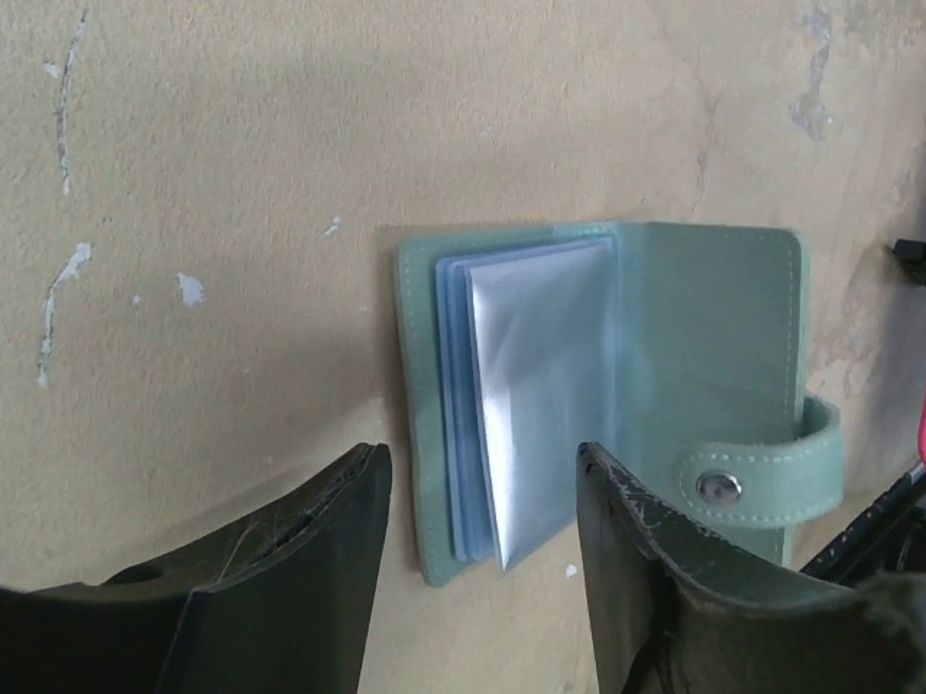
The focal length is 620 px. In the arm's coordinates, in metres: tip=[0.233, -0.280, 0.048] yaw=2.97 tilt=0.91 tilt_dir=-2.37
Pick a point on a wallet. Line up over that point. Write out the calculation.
Wallet: pixel (673, 317)
Going straight down, the gripper lands at: (413, 428)
Gap right in the picture ~ 0.075 m
Gap up in the picture ~ 0.030 m
Picture right, in the arm's axes = (cos(yaw), sin(yaw)) = (cos(2.97), sin(2.97)) = (-0.985, 0.171)
Picture up, in the arm's axes = (-sin(yaw), cos(yaw)) = (-0.171, -0.985)
Move = gap right * picture right + gap up * picture up = 0.075 * (-0.985, 0.171) + 0.030 * (-0.171, -0.985) = (-0.079, -0.017) m
Goal = tip + move = (0.233, -0.280) + (-0.079, -0.017) = (0.154, -0.297) m
Length of the move = sqrt((-0.079)**2 + (-0.017)**2) = 0.081 m
Already lined up (within 0.02 m)? 0.081 >= 0.02, so no
